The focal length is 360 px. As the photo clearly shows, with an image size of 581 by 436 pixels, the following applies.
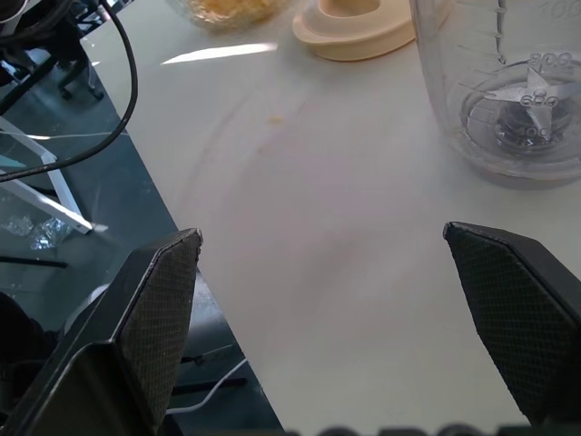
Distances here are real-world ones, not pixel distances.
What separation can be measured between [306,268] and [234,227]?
0.066 metres

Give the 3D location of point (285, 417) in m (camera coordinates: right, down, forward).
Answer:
(-0.001, 0.096, 0.172)

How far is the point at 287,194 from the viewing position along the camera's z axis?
24.8 centimetres

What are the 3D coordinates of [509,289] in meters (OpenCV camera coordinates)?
(0.046, 0.015, 0.073)

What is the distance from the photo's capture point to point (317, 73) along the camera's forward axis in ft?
1.016

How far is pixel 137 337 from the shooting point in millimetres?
62

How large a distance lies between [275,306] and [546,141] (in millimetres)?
170

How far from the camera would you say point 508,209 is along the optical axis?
0.618ft

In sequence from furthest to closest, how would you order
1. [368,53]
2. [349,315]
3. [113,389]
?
[368,53] → [349,315] → [113,389]

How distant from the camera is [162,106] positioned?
373mm

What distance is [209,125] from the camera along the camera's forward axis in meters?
0.326

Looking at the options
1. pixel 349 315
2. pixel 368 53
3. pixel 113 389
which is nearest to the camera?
pixel 113 389

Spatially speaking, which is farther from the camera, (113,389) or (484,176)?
(484,176)

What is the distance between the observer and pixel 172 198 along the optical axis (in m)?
0.292

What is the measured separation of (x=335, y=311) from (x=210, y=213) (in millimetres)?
124

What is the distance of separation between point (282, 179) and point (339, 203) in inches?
2.01

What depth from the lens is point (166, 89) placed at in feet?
1.273

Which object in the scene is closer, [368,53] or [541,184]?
[541,184]

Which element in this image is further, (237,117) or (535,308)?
(237,117)

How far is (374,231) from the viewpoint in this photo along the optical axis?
0.208 metres

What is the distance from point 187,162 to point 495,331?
27.6 centimetres

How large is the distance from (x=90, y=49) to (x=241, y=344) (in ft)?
1.769

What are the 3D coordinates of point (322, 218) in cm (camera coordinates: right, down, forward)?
(2.2, 0.0, 22.6)
